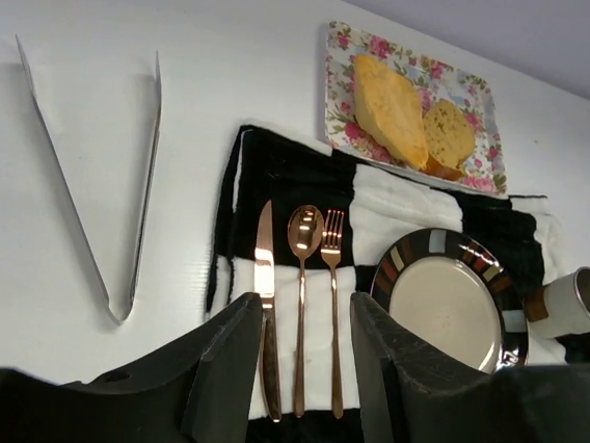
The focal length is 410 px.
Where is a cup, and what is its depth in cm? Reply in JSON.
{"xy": [579, 304], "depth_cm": 46.5}
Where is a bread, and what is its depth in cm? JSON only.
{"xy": [386, 101], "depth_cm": 49.1}
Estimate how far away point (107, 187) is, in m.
0.368
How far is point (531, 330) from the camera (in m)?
0.520
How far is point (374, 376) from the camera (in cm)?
8.8
